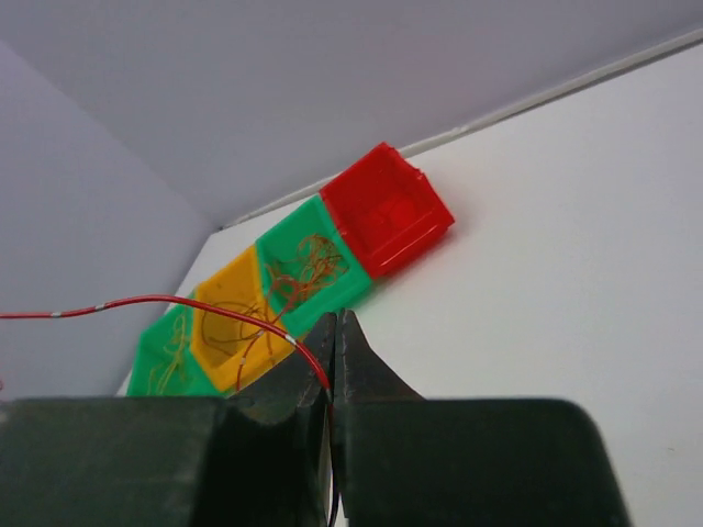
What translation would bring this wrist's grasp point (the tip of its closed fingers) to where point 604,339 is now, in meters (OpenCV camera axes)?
(0.202, 0.038, 0.189)

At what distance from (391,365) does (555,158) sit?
0.305m

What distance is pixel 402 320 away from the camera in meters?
0.479

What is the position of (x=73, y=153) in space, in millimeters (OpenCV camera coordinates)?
(-530, -214, 811)

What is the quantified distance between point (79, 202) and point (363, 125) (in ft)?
1.794

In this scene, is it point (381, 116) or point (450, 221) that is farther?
point (381, 116)

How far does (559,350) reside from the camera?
1.158 ft

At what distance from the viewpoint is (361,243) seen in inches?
23.58

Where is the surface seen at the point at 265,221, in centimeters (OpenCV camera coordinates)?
(-17.8, -9.1, 87.3)

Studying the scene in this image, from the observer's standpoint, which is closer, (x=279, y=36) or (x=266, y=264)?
(x=266, y=264)

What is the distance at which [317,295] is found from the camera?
520mm

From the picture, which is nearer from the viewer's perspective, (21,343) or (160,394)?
(160,394)

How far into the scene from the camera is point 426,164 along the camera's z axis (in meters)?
0.657

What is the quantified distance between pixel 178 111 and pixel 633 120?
0.721m

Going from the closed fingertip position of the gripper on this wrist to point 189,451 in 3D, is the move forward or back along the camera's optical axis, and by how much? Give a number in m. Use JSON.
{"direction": "back", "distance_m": 0.117}

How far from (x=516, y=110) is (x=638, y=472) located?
0.502m

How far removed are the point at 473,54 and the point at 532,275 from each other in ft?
1.157

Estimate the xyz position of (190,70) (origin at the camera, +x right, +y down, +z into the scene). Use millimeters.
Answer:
(-274, -329, 723)

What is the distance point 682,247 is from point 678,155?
0.377 feet

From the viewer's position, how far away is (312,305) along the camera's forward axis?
521mm

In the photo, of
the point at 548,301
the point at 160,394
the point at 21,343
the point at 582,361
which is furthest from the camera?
the point at 21,343

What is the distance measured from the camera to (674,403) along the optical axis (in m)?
0.284

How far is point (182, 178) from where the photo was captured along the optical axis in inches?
37.06

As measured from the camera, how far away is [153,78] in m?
0.752

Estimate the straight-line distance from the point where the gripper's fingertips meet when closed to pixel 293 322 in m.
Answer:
0.383

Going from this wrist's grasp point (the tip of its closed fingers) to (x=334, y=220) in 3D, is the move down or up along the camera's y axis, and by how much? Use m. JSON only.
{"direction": "up", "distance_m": 0.078}

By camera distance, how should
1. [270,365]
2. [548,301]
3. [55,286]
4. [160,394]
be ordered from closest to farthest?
[548,301], [270,365], [160,394], [55,286]
